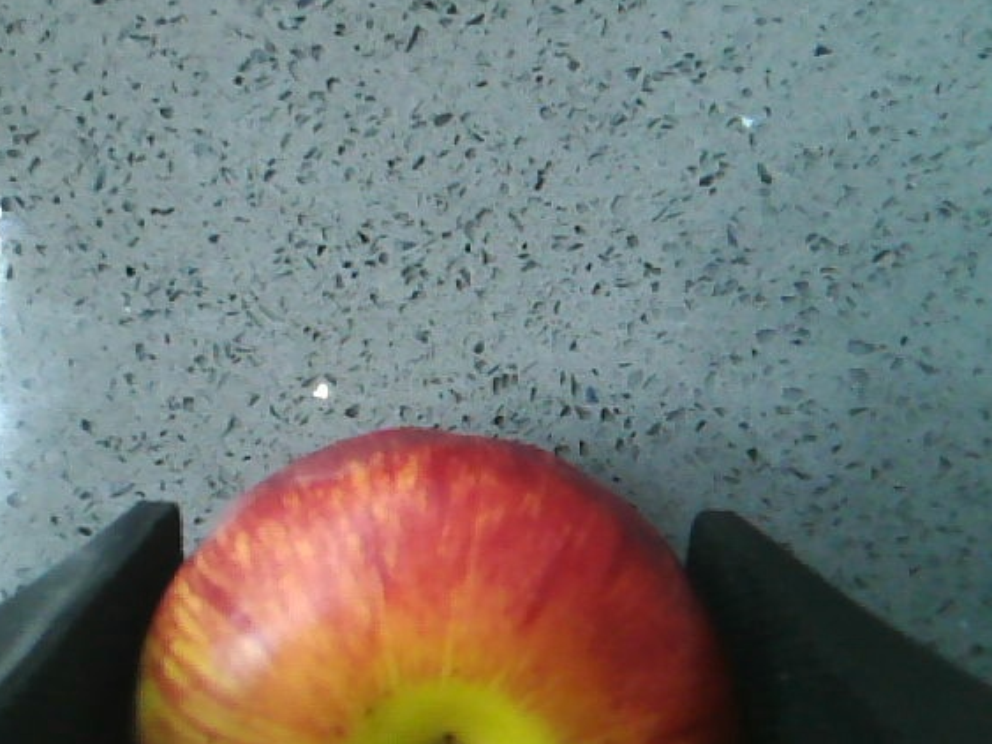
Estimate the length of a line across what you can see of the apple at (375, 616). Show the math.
Actual span ≈ 5.8 cm
Edge pixels: (155, 616), (705, 616)
Span in the image = 705 - 155 = 550 px
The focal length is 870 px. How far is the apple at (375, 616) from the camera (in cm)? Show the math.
Depth = focal length · actual span / span in the image = 870 · 5.8 / 550 = 9.2 cm
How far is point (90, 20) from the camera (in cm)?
16.1
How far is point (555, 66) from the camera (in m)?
0.16
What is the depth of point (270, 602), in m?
0.09
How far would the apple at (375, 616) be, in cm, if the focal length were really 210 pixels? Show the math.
Depth = focal length · actual span / span in the image = 210 · 5.8 / 550 = 2.2 cm
